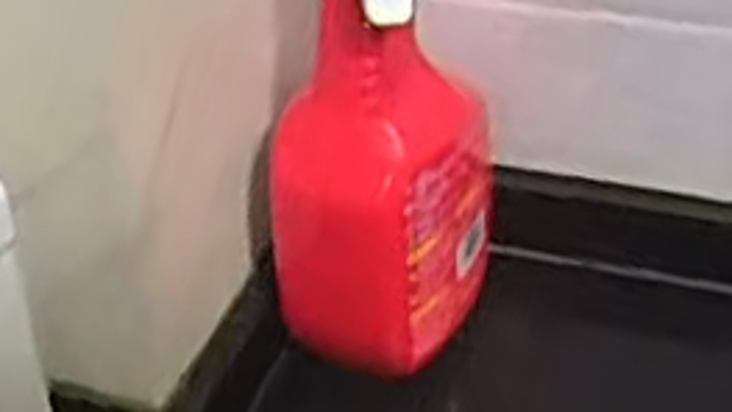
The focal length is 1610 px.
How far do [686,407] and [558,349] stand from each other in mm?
67

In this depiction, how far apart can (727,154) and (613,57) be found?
0.071 metres

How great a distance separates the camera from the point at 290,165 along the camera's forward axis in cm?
68.5

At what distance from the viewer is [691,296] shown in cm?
77.4

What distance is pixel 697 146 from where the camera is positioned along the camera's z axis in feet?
2.457

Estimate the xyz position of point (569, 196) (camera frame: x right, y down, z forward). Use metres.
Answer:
(0.097, -0.004, 0.780)

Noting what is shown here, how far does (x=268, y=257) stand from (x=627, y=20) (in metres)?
0.190

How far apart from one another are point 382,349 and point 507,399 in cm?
10.5

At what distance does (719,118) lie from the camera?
0.740 meters

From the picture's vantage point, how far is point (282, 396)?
805 mm

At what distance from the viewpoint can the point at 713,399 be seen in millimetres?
783

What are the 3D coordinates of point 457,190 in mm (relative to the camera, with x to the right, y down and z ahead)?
(39, -6, 701)

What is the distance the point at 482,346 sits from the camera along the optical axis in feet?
2.631

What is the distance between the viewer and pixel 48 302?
0.640m

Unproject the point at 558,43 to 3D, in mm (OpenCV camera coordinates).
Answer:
(86, -73, 736)

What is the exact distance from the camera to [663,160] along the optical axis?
29.88 inches

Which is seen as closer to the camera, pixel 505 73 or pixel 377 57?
pixel 377 57

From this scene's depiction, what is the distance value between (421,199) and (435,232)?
0.022 metres

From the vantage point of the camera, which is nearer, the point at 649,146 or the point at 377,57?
the point at 377,57

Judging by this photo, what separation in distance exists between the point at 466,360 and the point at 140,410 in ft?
0.635
